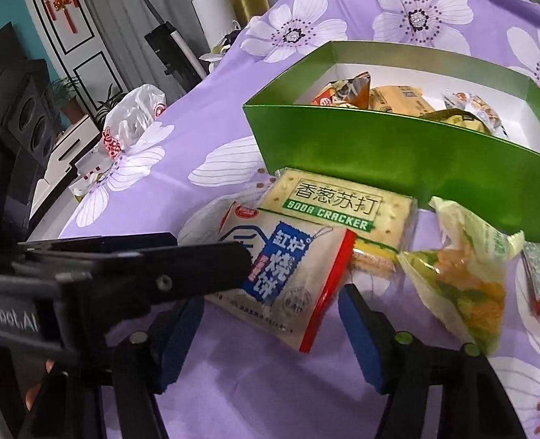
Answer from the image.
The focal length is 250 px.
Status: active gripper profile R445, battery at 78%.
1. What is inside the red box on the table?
The box is green; it holds packaged snacks.
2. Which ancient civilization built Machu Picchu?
The Inca
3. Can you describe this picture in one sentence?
A black gripper reaches over a table with a purple flowered cloth, where packaged snacks lie in front of a green box holding more snacks.
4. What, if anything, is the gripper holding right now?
Nothing; its fingers are open.
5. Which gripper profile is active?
The active gripper profile is R445.
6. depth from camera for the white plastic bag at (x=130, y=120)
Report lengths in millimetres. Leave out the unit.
628
